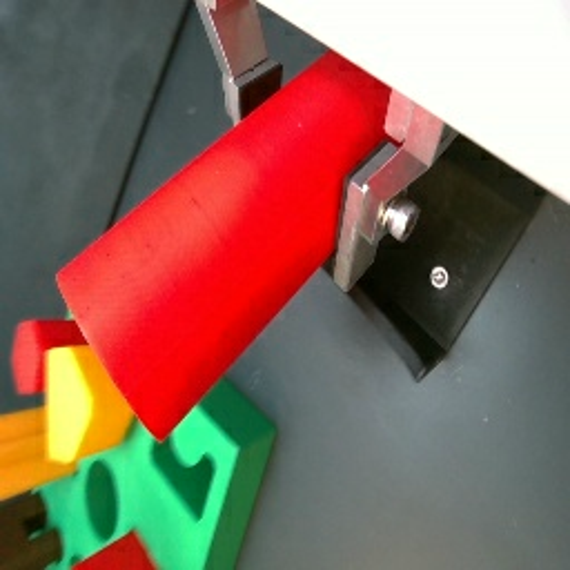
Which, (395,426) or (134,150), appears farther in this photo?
(134,150)

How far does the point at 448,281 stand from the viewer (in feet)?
0.674

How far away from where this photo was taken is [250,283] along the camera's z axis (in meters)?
0.111

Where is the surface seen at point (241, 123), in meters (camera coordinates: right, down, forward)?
(-0.014, -0.046, 0.129)

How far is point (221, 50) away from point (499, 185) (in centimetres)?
15.8

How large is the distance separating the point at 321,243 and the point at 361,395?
13.7 centimetres

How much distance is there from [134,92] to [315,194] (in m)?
0.309

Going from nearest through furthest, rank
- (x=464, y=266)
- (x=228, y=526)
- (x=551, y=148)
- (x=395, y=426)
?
(x=551, y=148) < (x=464, y=266) < (x=395, y=426) < (x=228, y=526)

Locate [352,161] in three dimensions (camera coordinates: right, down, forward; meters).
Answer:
(0.027, -0.035, 0.127)

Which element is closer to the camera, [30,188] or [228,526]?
[228,526]

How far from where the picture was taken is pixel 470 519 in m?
0.202

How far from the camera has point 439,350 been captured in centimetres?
19.4

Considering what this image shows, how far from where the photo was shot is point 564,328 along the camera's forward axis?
0.182 meters

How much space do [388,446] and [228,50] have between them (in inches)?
7.77

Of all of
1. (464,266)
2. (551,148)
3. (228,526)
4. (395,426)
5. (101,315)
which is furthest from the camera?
(228,526)

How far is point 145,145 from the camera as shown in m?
0.371

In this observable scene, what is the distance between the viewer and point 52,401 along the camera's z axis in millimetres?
264

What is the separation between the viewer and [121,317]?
0.317 feet

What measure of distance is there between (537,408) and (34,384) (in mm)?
351

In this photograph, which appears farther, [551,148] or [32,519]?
[32,519]

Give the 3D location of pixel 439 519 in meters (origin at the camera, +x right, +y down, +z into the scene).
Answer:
(0.098, 0.106, 0.210)

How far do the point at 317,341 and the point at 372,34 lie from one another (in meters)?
0.198

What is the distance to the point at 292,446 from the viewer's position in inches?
10.48
